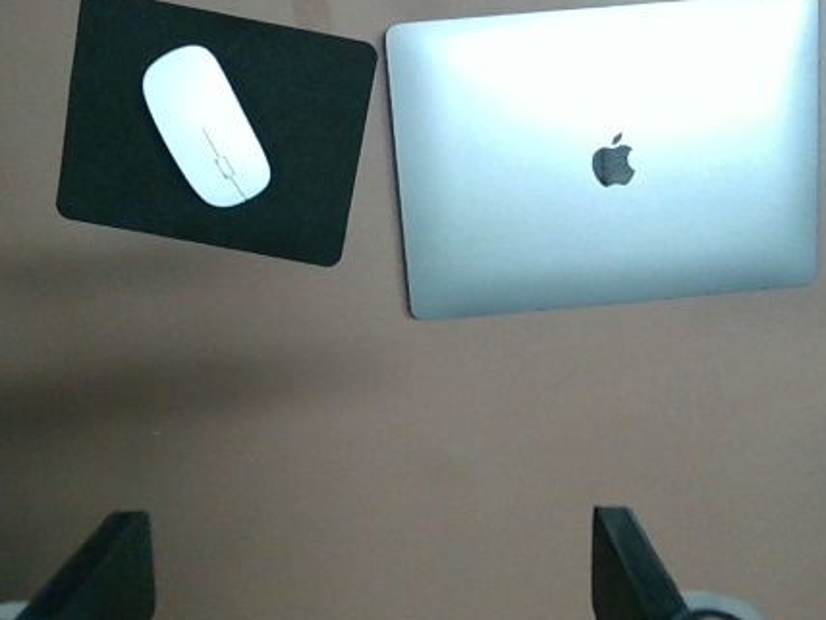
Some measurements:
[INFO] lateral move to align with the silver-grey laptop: right 153 mm
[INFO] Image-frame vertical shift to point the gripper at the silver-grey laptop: up
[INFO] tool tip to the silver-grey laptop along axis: 378 mm
